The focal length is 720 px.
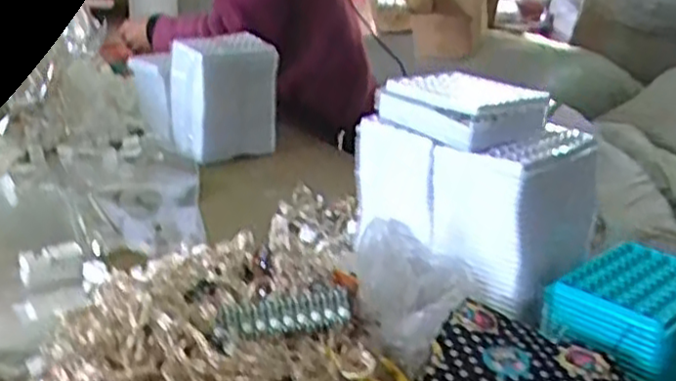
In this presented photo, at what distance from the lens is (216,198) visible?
2.924 feet

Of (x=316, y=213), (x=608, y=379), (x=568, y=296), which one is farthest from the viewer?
(x=316, y=213)

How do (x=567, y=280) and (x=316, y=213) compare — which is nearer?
(x=567, y=280)

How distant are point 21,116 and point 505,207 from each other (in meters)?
0.74

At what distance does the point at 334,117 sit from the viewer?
4.784 feet

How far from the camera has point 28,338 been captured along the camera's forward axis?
0.66 metres

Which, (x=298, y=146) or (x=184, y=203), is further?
(x=298, y=146)

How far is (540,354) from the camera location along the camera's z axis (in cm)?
50.2

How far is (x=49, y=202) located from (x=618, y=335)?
2.014 feet

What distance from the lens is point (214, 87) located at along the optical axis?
984 millimetres

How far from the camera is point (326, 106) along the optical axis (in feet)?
4.79

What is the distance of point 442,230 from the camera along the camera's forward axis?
0.62 metres

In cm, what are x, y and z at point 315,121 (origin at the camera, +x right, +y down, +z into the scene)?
(-4.6, -13.7, 142.0)

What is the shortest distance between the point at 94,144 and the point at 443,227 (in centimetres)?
61.7

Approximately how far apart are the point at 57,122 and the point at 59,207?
0.28 m

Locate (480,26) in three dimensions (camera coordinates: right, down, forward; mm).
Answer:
(406, -467, 2043)

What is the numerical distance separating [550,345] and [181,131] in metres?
0.68

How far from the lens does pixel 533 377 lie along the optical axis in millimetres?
479

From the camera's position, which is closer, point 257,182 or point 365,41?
point 257,182

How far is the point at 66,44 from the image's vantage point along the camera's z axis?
111.9cm

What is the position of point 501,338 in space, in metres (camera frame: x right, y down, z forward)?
(0.118, 0.107, 0.517)

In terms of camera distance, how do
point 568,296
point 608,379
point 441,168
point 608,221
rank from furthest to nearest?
point 608,221
point 441,168
point 568,296
point 608,379

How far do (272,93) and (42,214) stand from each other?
38.4 cm
